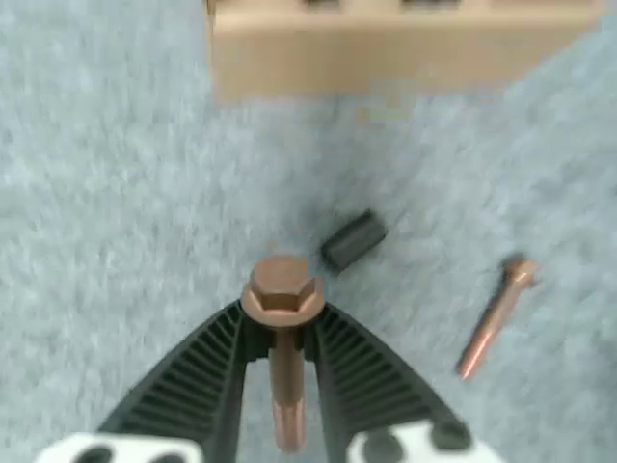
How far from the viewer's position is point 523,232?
267 millimetres

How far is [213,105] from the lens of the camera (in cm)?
24.2

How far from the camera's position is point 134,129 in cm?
23.1

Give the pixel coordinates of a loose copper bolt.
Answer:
(494, 313)

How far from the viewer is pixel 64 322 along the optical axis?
0.692ft

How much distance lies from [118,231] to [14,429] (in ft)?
0.332

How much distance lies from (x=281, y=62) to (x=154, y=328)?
145 mm

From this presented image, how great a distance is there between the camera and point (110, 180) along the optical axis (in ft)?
0.739

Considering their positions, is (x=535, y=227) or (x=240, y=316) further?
(x=535, y=227)

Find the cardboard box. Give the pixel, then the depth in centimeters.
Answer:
(405,53), 21.9 centimeters

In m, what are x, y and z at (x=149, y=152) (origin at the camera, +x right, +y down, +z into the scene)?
(-0.083, -0.042, 0.231)

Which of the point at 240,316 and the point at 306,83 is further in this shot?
the point at 306,83

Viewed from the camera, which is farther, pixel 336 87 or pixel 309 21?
pixel 336 87

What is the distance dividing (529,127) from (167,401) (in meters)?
0.275

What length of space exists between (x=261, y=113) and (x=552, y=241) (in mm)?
194

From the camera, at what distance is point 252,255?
0.233m

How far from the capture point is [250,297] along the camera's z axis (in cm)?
12.0

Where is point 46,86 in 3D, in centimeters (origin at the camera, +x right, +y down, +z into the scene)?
(-13.5, -7.5, 22.6)

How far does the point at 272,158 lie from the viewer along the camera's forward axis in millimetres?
244
